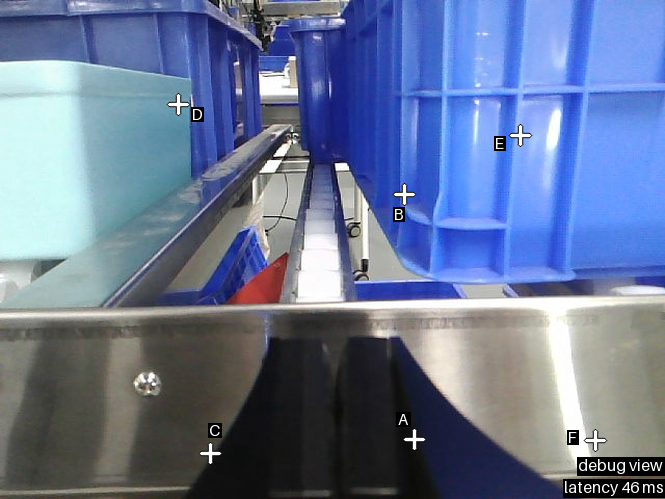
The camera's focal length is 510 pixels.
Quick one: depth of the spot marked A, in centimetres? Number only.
7.5
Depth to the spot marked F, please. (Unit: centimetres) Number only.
18.0
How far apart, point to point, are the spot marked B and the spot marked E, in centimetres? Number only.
6.2
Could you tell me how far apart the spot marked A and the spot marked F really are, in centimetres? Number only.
13.8
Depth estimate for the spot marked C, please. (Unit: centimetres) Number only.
17.4
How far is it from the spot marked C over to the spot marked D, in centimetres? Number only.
33.4
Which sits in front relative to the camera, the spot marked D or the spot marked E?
spot marked E
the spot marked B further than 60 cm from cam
no
